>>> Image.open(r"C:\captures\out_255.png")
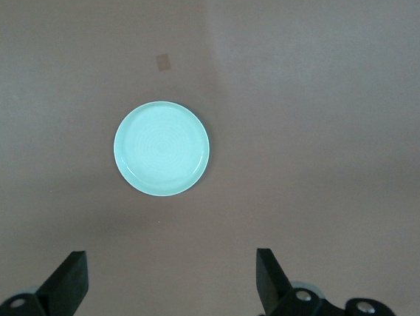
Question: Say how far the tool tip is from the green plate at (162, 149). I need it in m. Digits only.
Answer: 0.409

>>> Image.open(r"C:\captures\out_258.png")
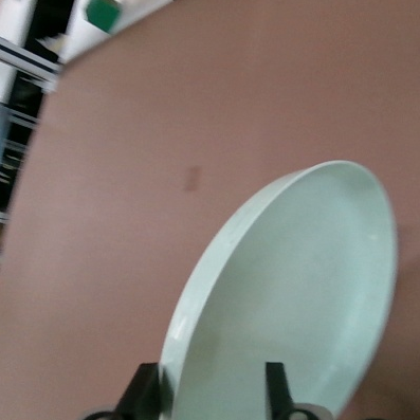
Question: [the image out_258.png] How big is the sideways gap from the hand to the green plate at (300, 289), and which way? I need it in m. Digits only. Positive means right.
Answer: +0.043

